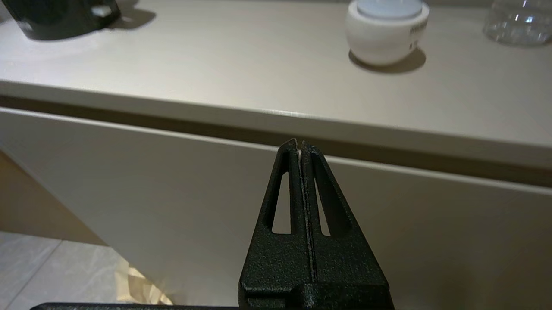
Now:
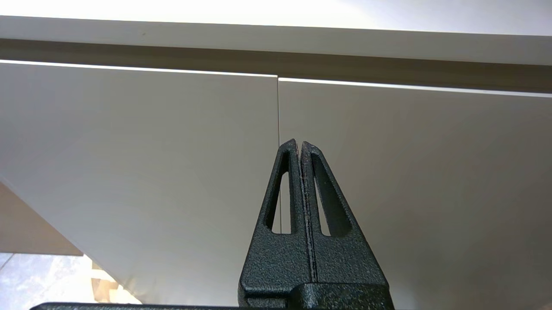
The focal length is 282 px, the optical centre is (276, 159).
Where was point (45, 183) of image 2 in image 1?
[95, 205]
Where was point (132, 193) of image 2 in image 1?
[170, 221]
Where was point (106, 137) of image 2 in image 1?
[151, 180]
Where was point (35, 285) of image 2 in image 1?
[80, 271]
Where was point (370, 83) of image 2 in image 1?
[406, 169]
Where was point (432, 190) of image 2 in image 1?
[462, 258]
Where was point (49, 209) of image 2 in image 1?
[97, 222]
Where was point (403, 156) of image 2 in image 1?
[434, 229]
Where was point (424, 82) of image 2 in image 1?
[461, 174]
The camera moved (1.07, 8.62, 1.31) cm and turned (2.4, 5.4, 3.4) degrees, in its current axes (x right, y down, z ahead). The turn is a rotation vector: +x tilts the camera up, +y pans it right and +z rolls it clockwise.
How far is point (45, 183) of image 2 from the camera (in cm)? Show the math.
In image 1: (95, 205)
Lens distortion: small
Without the rotation = (95, 205) rotated by (-2.4, -5.4, -3.4) degrees = (57, 233)
Parallax in y = 233 − 183 = 50 px
Pixels from centre = 233 − 159 = 74 px
Depth = (focal length × move down − pixels from centre × move ahead) ÷ parallax = (282 × 8.62 − 74 × 1.31) ÷ 50 = (2430.84 − 96.94) ÷ 50 = 2333.9 ÷ 50 = 46.7 cm
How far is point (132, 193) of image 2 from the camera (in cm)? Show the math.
In image 1: (170, 221)
Lens distortion: small
Without the rotation = (170, 221) rotated by (-2.4, -5.4, -3.4) degrees = (142, 244)
Parallax in y = 244 − 193 = 51 px
Pixels from centre = 244 − 159 = 85 px
Depth = (focal length × move down − pixels from centre × move ahead) ÷ parallax = (282 × 8.62 − 85 × 1.31) ÷ 51 = (2430.84 − 111.35) ÷ 51 = 2319.49 ÷ 51 = 45.5 cm
